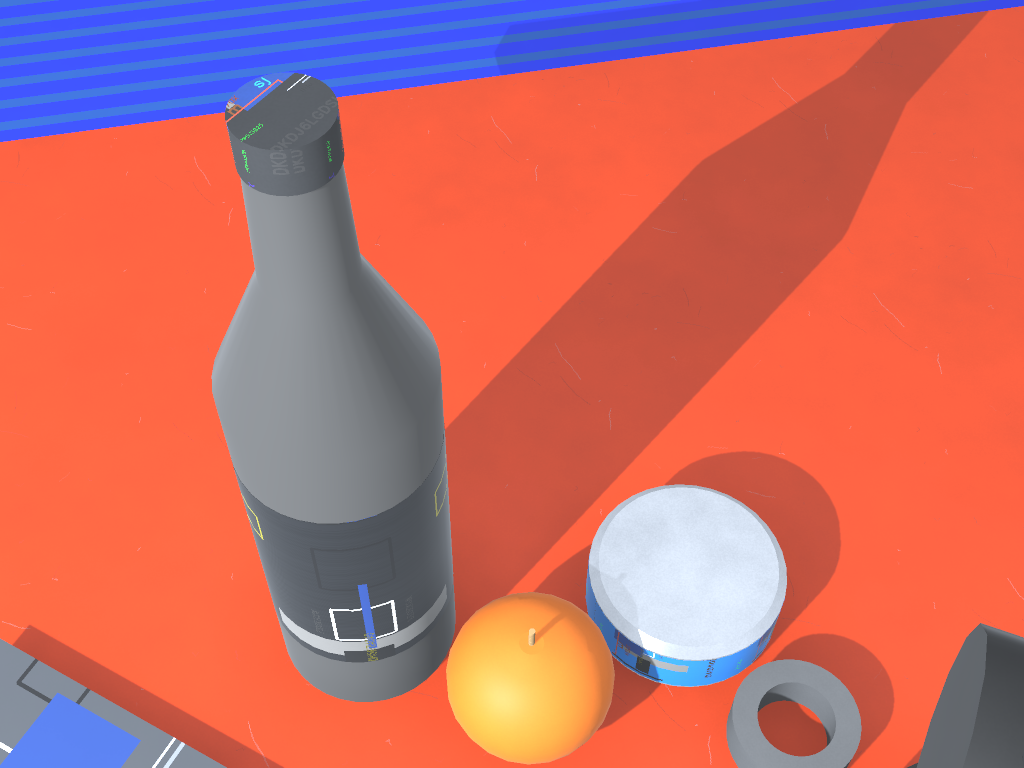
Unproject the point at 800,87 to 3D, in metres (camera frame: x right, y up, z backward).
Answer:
(0.172, 0.177, -0.813)

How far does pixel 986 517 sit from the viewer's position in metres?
0.638

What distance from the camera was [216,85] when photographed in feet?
6.814

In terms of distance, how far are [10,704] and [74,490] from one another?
0.112 m

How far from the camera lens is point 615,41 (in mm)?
2143

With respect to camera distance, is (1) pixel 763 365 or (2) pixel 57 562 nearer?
(2) pixel 57 562

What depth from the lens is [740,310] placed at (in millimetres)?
711

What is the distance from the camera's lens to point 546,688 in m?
0.523

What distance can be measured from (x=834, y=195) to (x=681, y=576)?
282 millimetres

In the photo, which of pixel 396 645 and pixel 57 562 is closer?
pixel 396 645

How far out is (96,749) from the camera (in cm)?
55.8

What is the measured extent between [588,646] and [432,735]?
0.086 m

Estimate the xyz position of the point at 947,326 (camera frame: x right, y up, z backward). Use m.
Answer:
(0.225, 0.030, -0.706)

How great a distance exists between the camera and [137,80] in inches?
81.98

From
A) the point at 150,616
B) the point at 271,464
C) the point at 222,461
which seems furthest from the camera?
the point at 222,461

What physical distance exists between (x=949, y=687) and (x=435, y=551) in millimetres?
189

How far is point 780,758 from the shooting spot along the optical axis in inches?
21.62
